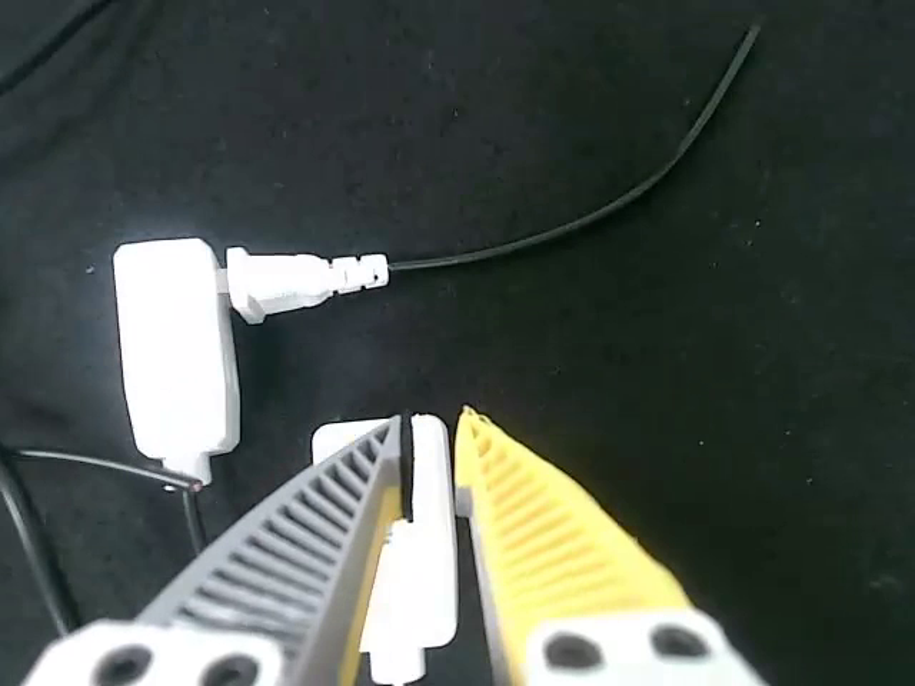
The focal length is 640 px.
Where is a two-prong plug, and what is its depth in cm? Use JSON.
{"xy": [292, 275], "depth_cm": 16.0}
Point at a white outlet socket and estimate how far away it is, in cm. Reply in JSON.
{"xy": [416, 572], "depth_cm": 14.5}
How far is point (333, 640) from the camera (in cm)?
8.3
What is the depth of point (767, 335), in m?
0.169
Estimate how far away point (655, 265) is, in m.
0.175
